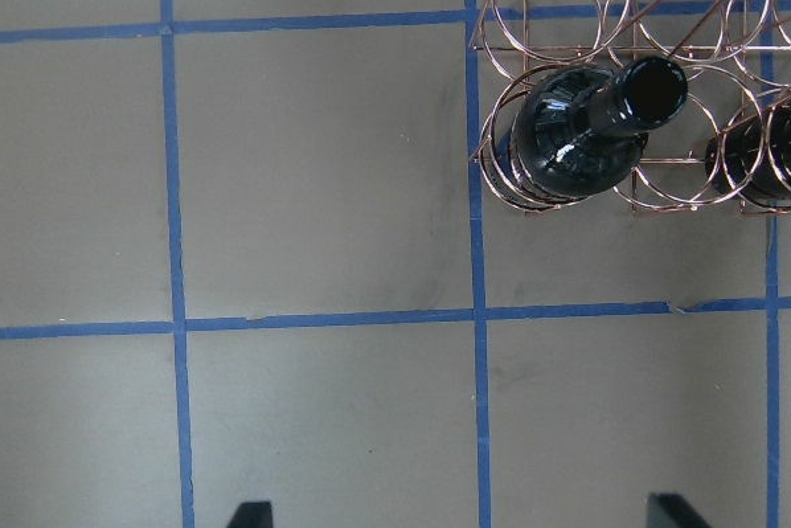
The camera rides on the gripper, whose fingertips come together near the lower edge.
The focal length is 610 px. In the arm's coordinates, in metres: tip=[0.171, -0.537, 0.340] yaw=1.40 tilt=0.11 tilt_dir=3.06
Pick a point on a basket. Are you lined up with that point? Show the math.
Basket: pixel (685, 180)
Spot straight below the gripper: (431, 362)
Error right in the image ~ 0.208 m
Error up in the image ~ 0.142 m
Image right, in the arm's axes = (cos(yaw), sin(yaw)) = (cos(1.40), sin(1.40)) = (0.170, 0.985)
Image up, in the arm's axes = (-sin(yaw), cos(yaw)) = (-0.985, 0.170)
Move = error right * image right + error up * image up = 0.208 * (0.170, 0.985) + 0.142 * (-0.985, 0.170) = (-0.105, 0.229) m
New position = tip + move = (0.171, -0.537) + (-0.105, 0.229) = (0.066, -0.308) m
Length of the move = sqrt((-0.105)**2 + 0.229**2) = 0.252 m
Lined up (within 0.02 m)? 0.252 >= 0.02, so no
